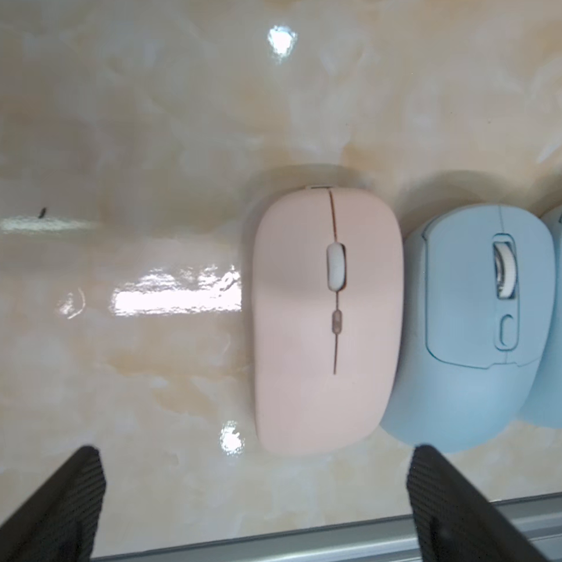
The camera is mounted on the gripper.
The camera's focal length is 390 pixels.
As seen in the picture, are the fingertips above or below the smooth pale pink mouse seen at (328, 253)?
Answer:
The fingertips appear below the smooth pale pink mouse seen at (328, 253) in the picture.
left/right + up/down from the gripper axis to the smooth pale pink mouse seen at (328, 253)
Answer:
Shift 24 mm right and 26 mm up.
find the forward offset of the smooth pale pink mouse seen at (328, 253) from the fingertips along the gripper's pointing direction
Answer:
Around 59 mm to go.
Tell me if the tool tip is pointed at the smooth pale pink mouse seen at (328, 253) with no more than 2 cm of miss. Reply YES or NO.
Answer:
NO
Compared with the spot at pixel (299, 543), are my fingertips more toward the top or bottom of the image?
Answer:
The fingertips are nearer the top of the image than the spot at pixel (299, 543).
